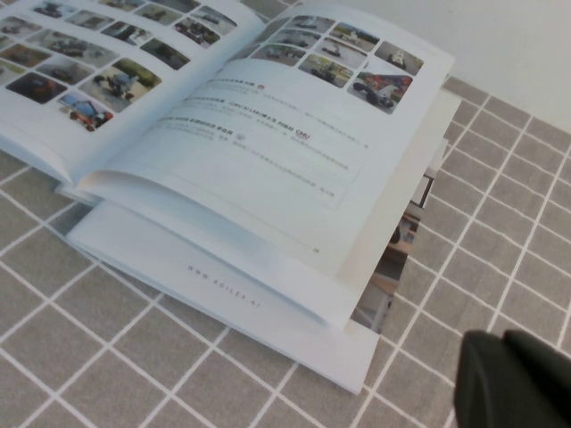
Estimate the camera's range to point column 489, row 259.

Looks like 44.9 centimetres.

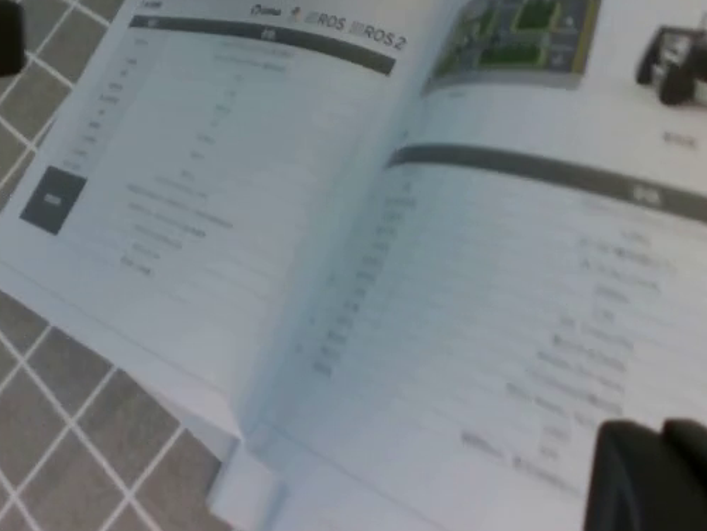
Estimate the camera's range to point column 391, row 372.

Looks like 27.2 centimetres.

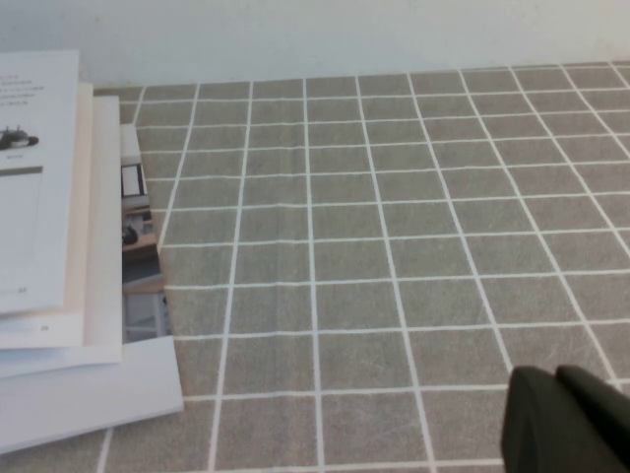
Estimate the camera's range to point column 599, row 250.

Looks like 38.6 centimetres.

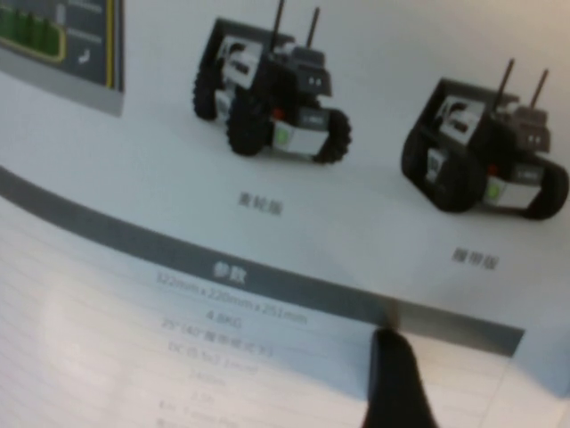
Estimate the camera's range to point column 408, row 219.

Looks like 11.2 centimetres.

